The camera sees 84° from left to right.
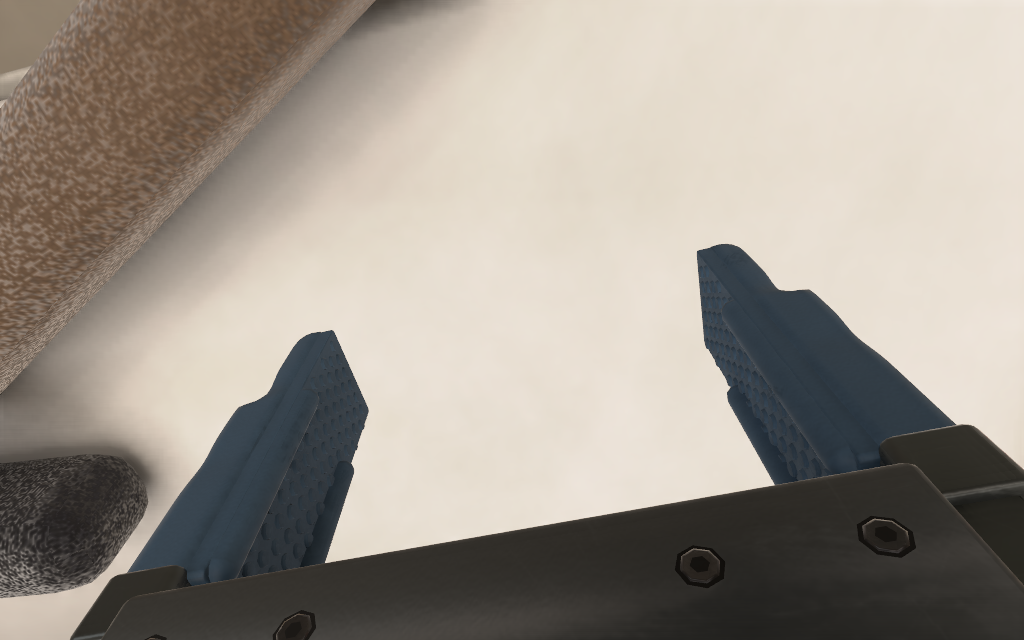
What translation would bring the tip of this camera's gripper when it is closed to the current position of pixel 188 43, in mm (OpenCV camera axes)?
(-107, -93, 31)

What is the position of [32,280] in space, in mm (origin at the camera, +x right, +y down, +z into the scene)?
(-190, -16, 227)

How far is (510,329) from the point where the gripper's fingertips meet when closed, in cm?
17.6

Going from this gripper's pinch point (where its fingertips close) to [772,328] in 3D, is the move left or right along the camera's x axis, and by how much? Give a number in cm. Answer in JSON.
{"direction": "right", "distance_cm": 4.6}

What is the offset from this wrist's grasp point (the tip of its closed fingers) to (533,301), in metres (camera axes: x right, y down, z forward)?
(0.010, -0.015, 0.168)

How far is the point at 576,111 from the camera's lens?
0.272 metres

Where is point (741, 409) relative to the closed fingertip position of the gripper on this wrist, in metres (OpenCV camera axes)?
(0.047, 0.015, -0.031)

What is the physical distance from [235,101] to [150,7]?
0.035m

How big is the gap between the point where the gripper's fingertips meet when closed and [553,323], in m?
0.176

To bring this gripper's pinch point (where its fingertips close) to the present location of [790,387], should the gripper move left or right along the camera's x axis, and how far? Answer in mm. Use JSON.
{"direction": "right", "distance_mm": 42}

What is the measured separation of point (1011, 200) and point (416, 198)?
307 millimetres

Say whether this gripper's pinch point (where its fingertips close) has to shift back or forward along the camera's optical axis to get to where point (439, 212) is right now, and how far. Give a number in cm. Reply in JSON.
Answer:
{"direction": "forward", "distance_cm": 14.2}

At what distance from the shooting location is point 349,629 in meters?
0.060

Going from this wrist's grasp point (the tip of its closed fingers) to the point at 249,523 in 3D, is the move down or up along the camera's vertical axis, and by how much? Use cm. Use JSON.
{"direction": "down", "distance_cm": 3.0}

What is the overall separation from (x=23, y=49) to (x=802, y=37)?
134.1cm

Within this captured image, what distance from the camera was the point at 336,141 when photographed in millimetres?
278

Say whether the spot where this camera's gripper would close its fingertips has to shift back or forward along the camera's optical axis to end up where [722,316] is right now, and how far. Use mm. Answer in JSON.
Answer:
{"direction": "back", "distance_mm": 34}

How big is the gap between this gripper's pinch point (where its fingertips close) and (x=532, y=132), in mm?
156

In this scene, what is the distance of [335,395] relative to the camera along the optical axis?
0.473 feet

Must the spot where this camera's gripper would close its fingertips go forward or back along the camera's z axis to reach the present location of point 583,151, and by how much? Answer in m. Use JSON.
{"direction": "forward", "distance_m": 0.128}
